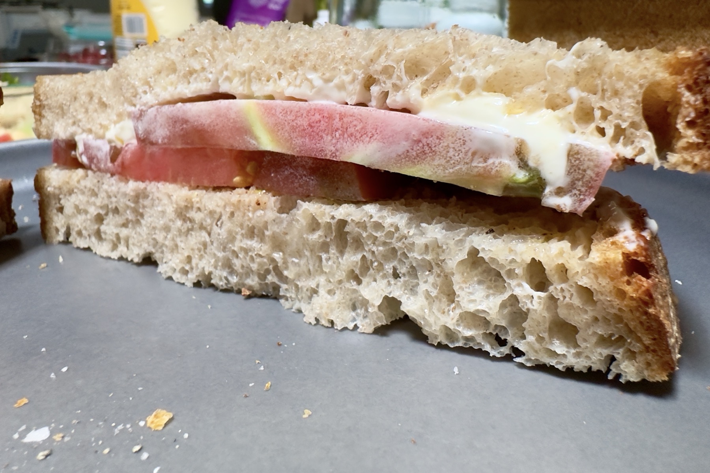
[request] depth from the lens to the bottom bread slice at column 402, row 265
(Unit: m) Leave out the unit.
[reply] 0.126
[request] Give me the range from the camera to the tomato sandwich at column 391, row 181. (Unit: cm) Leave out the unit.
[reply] 13.1
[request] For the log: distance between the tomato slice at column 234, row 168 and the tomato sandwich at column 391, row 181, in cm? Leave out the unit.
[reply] 3.1
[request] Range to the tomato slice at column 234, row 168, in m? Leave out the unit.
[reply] 0.139
